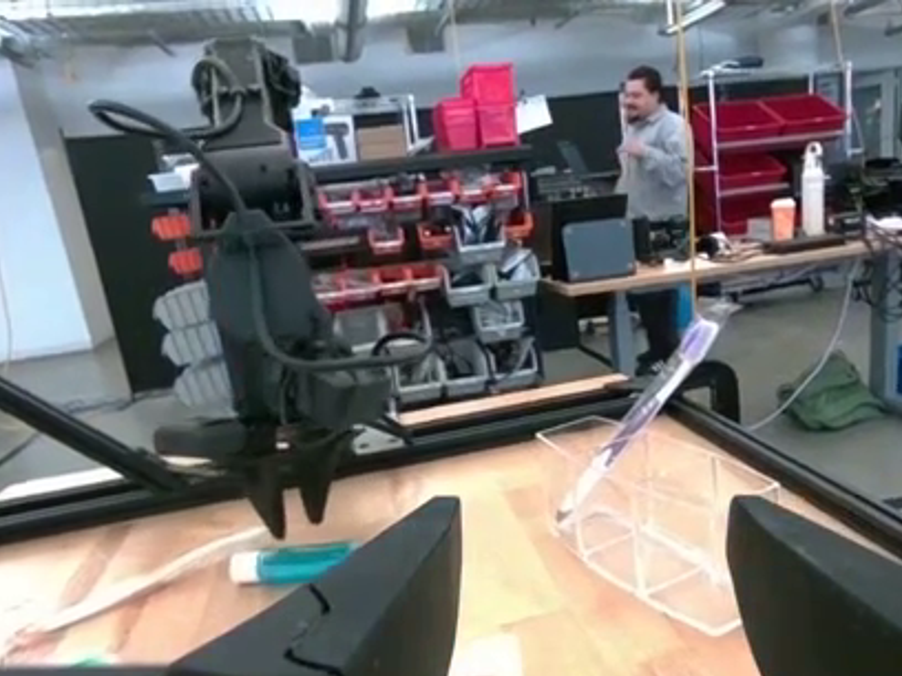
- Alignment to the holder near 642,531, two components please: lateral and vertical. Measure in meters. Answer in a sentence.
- The offset is 0.069 m to the right and 0.202 m down.
